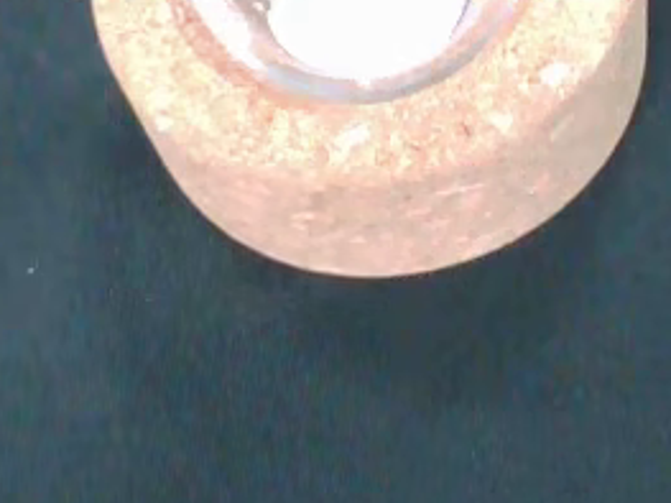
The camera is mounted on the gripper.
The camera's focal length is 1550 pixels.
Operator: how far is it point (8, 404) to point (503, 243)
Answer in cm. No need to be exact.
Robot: 8 cm
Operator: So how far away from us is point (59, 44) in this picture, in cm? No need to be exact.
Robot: 26 cm
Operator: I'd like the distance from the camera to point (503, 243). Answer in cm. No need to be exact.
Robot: 23 cm
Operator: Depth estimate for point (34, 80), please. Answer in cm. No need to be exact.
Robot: 26 cm
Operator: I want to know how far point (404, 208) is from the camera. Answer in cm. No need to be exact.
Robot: 21 cm
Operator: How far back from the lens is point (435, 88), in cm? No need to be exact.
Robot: 21 cm
